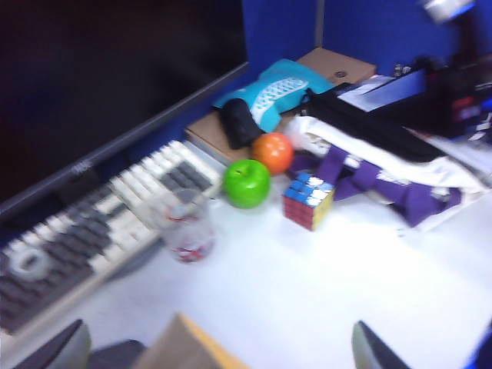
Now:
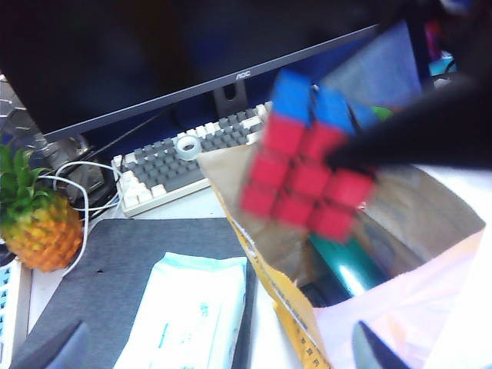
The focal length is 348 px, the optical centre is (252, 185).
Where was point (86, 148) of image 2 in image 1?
out of view
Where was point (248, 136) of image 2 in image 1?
[109, 223]
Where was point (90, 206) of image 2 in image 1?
out of view
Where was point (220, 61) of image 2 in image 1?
[43, 160]
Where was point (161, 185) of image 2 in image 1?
[1, 329]
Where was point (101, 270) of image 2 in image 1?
out of view
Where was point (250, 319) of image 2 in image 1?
out of view
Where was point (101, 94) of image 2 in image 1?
out of view
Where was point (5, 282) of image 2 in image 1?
out of view
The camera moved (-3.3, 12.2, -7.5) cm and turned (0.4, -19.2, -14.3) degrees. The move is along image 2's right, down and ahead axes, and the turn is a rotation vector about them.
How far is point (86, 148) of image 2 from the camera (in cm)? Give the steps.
Match in image 1: out of view, so can't triangulate
Estimated depth: about 59.2 cm
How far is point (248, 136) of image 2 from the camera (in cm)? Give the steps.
Match in image 1: (109, 223)
Lens distortion: small
Corrected for the turn = (109, 223) rotated by (-0.4, 19.2, 14.3) degrees = (227, 203)
Parallax in y = 203 - 136 = 67 px
Pixels from centre = 203 - 185 = 18 px
Depth = (focal length * move down - pixels from centre * move ahead) / parallax = (348 * 12.2 - 18 * (-7.5)) / 67 = (4245.6 - (-135)) / 67 = 4380.6 / 67 = 65.4 cm
